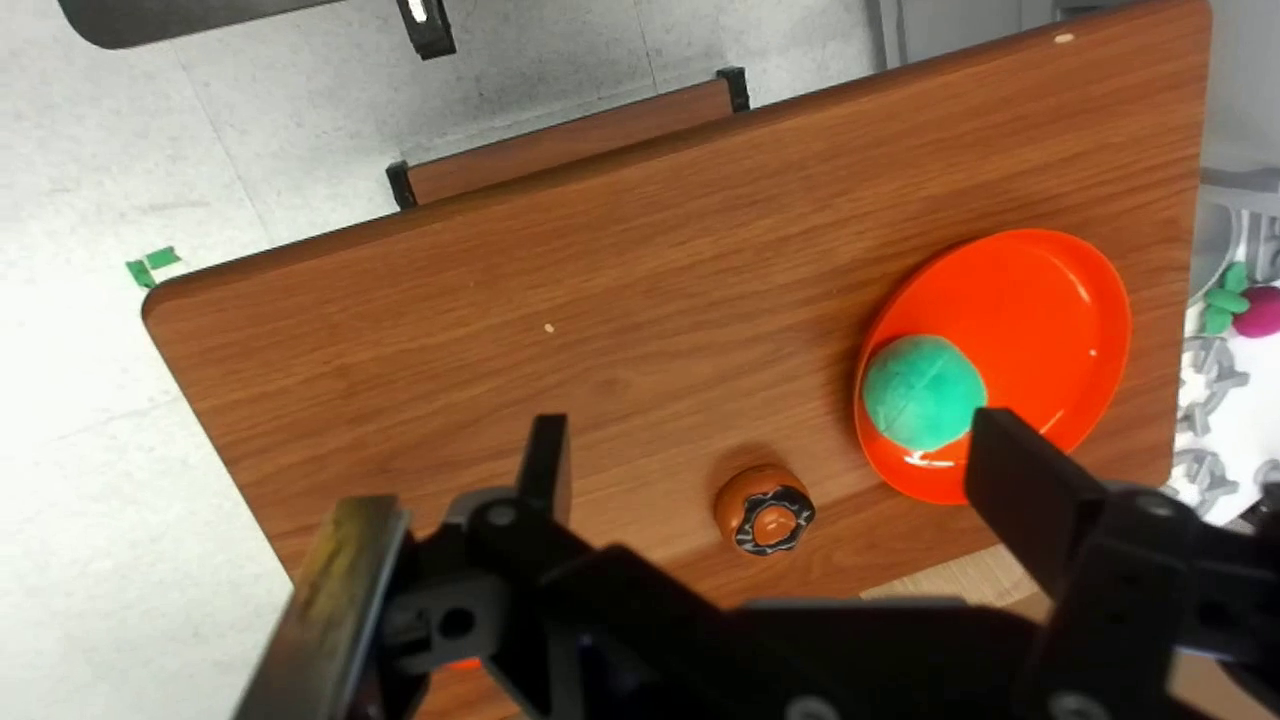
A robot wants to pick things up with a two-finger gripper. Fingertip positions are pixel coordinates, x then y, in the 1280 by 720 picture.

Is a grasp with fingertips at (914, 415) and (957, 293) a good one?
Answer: No

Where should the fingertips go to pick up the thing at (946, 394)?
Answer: [[881, 443], [939, 325]]

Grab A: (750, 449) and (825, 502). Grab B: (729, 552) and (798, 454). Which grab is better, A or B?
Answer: B

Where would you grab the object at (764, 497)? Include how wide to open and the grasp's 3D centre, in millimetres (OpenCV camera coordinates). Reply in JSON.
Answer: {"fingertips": [[705, 536], [812, 471]], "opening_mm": 82, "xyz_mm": [75, 92, 481]}

